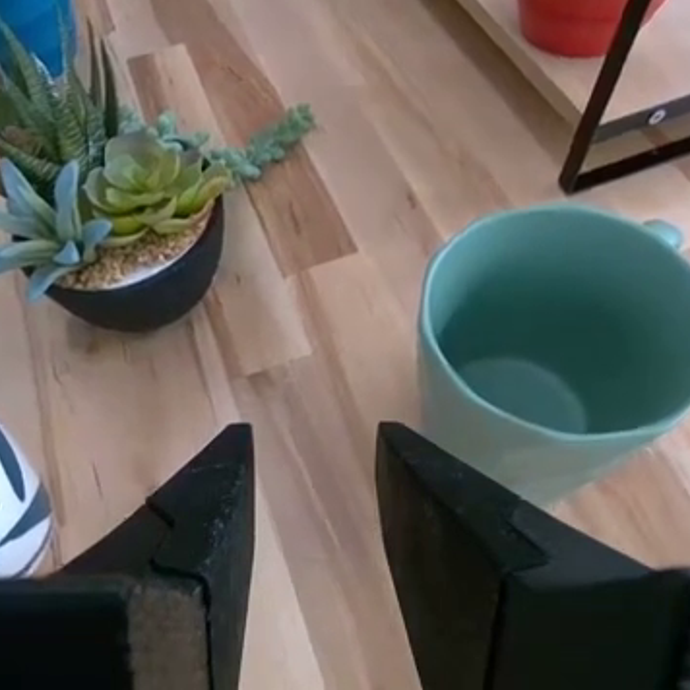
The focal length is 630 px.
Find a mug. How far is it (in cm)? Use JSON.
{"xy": [570, 328], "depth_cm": 25.1}
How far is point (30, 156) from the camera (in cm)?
25.8
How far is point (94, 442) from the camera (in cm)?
29.9
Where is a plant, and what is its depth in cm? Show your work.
Location: (154, 188)
Endpoints: (88, 197), (224, 166)
Size in pixels = √((224 − 88)² + (197 − 166)²) = 139 px
Real size ≈ 6.1 cm
Distance = focal length × real size / size in pixels = 630 × 6.1 / 139 = 27.6 cm
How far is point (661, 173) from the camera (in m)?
0.337
